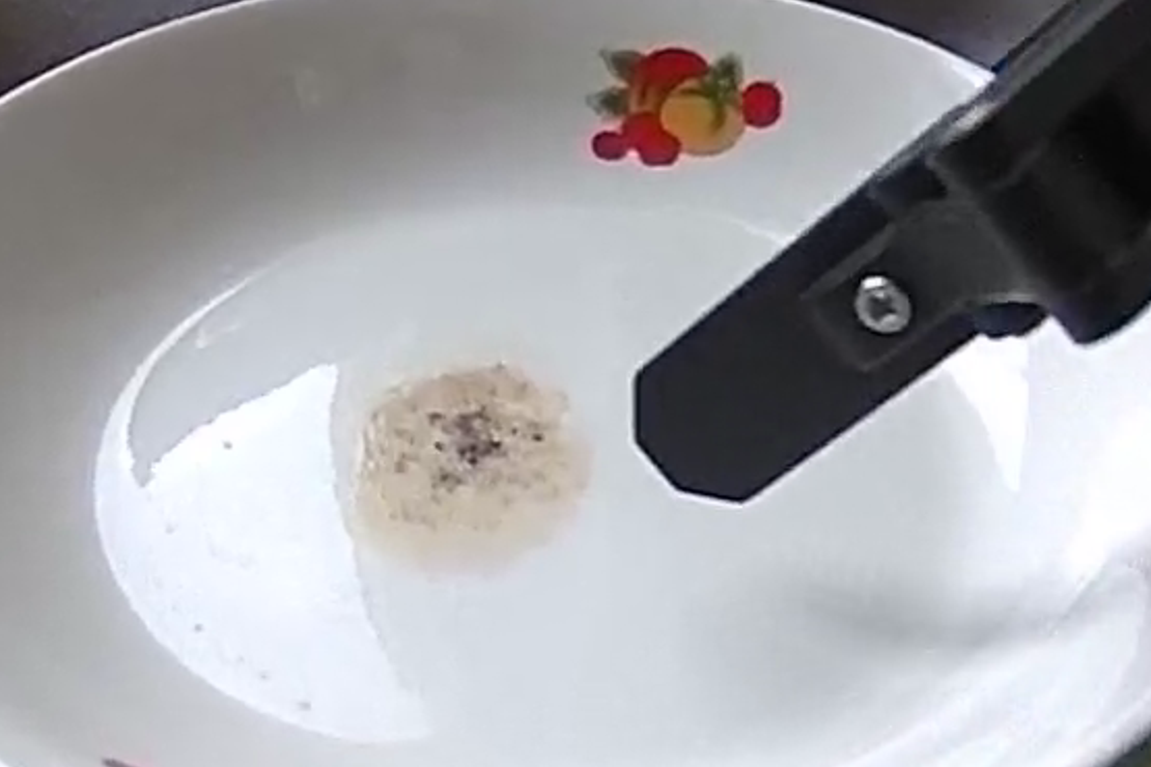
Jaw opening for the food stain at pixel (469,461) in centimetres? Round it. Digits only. 3
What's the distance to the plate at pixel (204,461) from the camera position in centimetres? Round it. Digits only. 20
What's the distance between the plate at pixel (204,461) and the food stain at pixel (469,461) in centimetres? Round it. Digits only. 3
